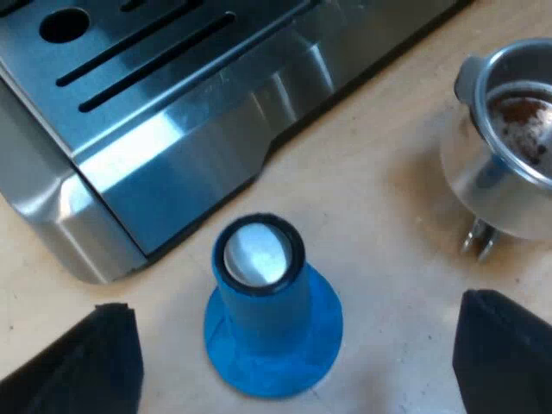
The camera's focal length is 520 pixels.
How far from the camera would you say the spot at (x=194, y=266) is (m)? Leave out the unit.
0.210

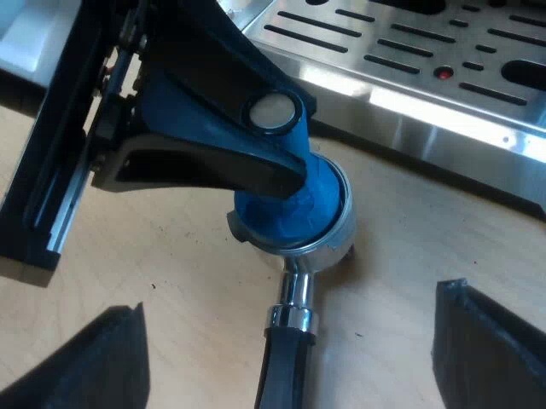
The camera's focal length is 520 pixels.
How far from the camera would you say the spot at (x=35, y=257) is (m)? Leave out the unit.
0.146

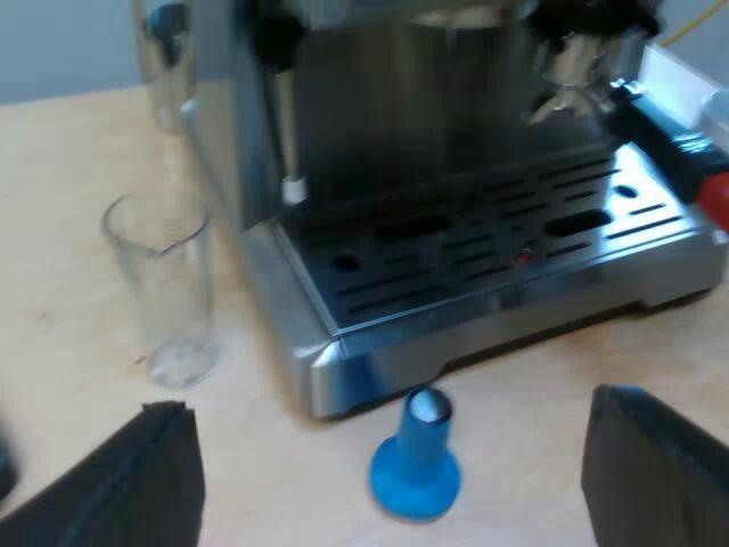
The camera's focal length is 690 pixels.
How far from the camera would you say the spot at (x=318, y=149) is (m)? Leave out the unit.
0.439

